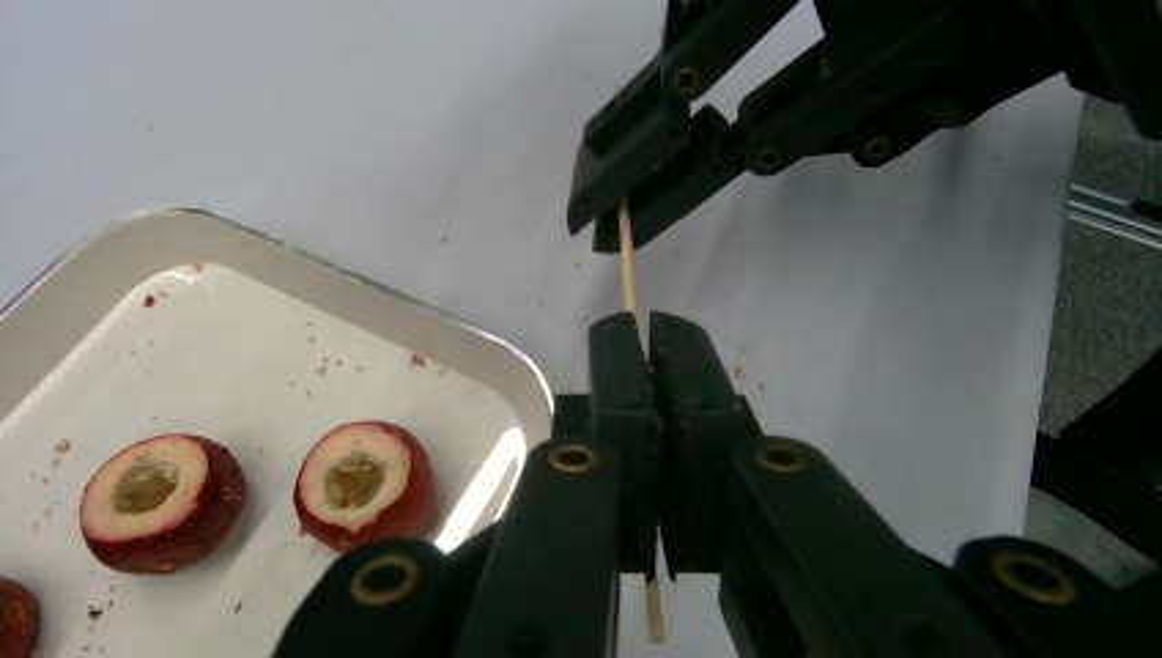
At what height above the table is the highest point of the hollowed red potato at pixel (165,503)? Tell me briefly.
It reaches 2.4 cm.
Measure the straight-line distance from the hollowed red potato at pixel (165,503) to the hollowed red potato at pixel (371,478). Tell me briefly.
It comes to 4.4 cm.
